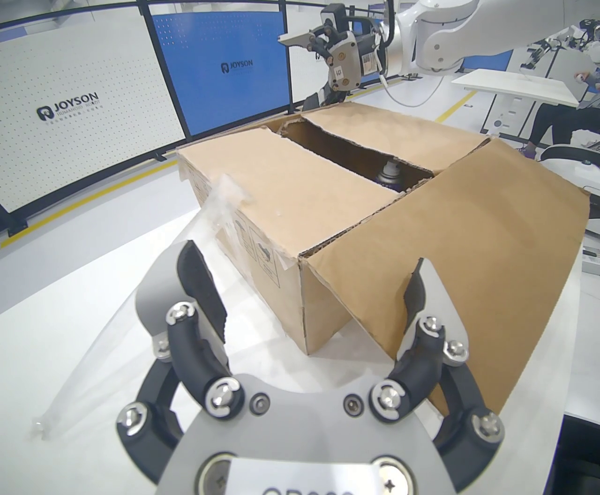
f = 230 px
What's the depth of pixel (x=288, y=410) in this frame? approximately 2.4 in
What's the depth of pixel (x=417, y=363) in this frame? approximately 2.8 in
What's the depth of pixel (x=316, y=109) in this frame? approximately 14.5 in
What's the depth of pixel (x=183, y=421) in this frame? approximately 8.1 in
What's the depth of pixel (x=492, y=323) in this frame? approximately 4.7 in
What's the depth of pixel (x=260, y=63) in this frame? approximately 94.5 in
